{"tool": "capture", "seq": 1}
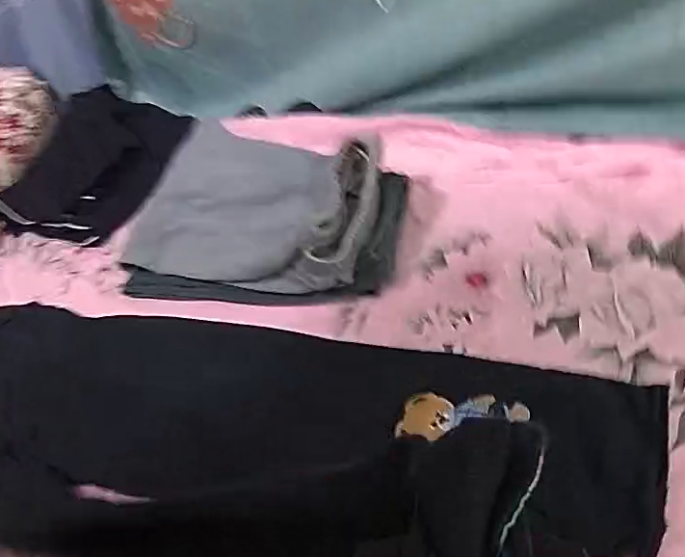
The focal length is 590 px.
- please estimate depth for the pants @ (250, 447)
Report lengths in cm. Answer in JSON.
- {"result_cm": 36.5}
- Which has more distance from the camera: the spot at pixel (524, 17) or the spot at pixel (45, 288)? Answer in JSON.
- {"result": "spot at pixel (45, 288)"}
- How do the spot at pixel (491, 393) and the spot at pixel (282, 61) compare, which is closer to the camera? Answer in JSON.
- {"result": "spot at pixel (491, 393)"}
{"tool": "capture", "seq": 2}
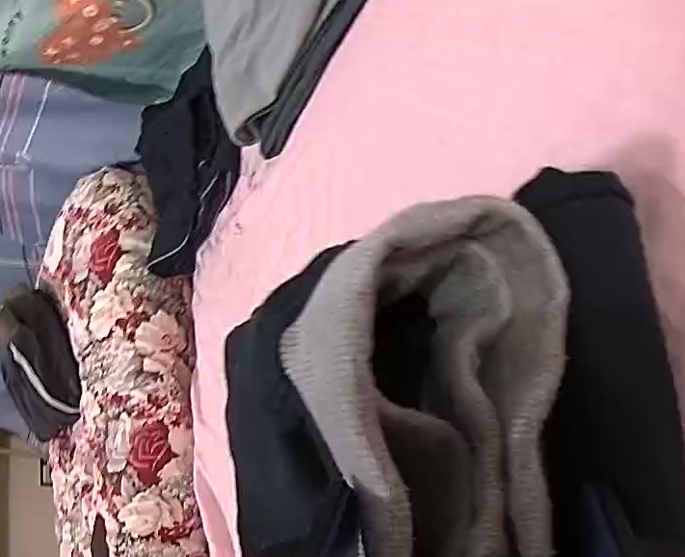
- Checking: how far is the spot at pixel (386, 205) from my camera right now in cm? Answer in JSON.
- {"result_cm": 30.1}
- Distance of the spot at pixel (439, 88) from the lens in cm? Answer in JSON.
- {"result_cm": 27.5}
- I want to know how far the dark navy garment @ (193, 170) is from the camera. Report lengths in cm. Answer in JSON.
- {"result_cm": 63.7}
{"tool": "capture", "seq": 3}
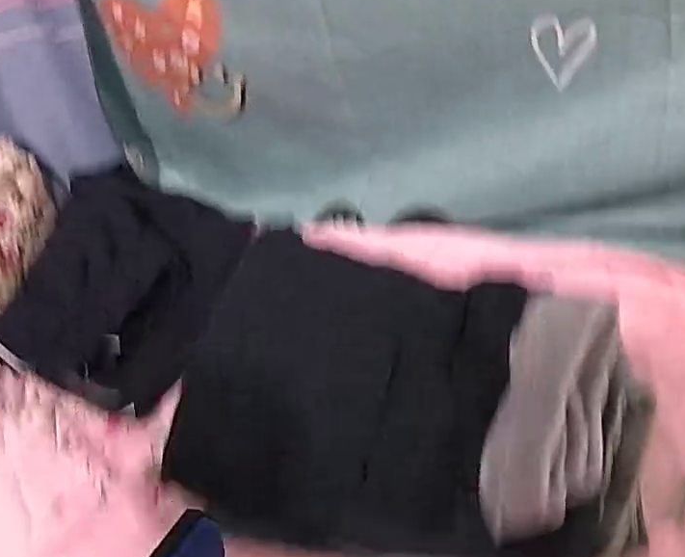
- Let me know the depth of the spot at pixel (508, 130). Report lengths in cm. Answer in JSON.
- {"result_cm": 39.2}
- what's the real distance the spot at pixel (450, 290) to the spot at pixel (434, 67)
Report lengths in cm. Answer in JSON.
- {"result_cm": 17.0}
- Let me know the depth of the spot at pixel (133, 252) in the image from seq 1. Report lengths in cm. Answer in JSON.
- {"result_cm": 54.6}
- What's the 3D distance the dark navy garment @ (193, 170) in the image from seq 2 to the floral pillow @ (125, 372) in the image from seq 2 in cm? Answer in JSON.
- {"result_cm": 24.5}
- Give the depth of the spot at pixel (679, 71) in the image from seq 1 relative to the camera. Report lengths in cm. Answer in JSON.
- {"result_cm": 47.7}
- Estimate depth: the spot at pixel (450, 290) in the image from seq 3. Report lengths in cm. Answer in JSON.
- {"result_cm": 31.4}
